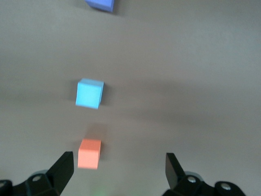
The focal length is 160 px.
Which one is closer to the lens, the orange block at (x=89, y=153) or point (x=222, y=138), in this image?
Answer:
The orange block at (x=89, y=153), I think.
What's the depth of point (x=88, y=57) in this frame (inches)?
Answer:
Looks like 17.4 in.
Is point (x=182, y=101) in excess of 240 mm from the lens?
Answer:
Yes.
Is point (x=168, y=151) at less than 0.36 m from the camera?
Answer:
No.
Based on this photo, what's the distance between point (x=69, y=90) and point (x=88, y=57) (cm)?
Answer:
11.6 cm or so.
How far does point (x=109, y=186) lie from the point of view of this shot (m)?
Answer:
0.600 m or so.
